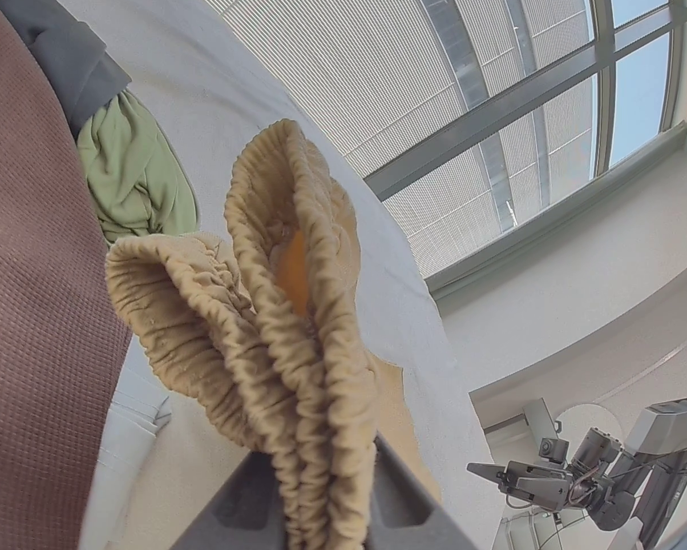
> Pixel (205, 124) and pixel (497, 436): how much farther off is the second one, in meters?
1.9 m.
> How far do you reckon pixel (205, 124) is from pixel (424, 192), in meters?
1.5 m.
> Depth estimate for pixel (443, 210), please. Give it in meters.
1.8 m.
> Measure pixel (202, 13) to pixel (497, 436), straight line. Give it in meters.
3.2 m.
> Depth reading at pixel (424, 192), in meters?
1.6 m.
